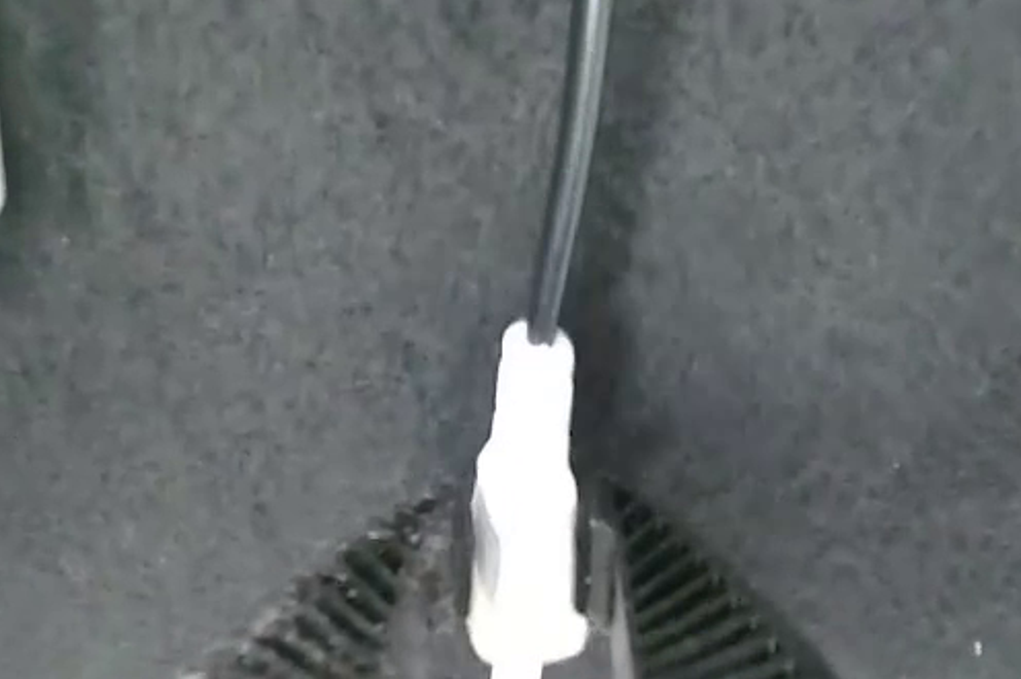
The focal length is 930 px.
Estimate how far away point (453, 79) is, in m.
0.097
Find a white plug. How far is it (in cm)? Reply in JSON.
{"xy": [523, 620], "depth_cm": 11.8}
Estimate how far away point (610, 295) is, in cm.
10.9
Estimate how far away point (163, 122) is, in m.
0.101
